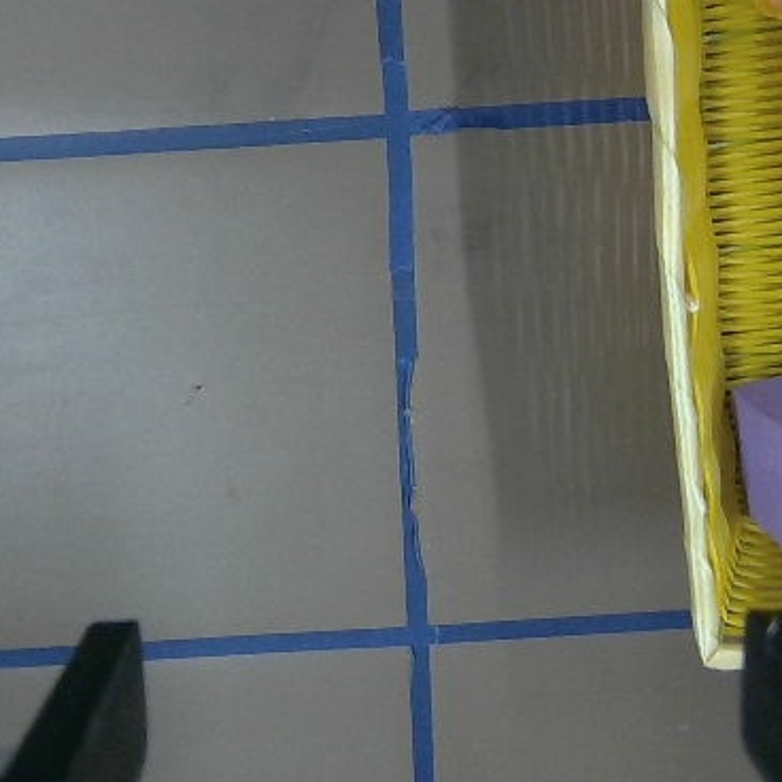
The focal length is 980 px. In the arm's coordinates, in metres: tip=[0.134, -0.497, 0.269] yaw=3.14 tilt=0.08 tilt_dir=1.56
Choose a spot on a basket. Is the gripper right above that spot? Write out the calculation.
Basket: at (757, 281)
Where the gripper would land: (394, 307)
Offset right in the picture ≈ 0.154 m
Offset up in the picture ≈ 0.010 m
Picture right, in the arm's axes = (cos(yaw), sin(yaw)) = (cos(3.14), sin(3.14)) = (-1.000, 0.002)
Picture up, in the arm's axes = (-sin(yaw), cos(yaw)) = (-0.002, -1.000)
Move = offset right × picture right + offset up × picture up = 0.154 × (-1.000, 0.002) + 0.010 × (-0.002, -1.000) = (-0.154, -0.010) m
New position = tip + move = (0.134, -0.497) + (-0.154, -0.010) = (-0.020, -0.507) m
Distance to move = √((-0.154)² + (-0.010)²) = 0.154 m
Lined up (within 0.02 m)? 0.154 ≥ 0.02, so no
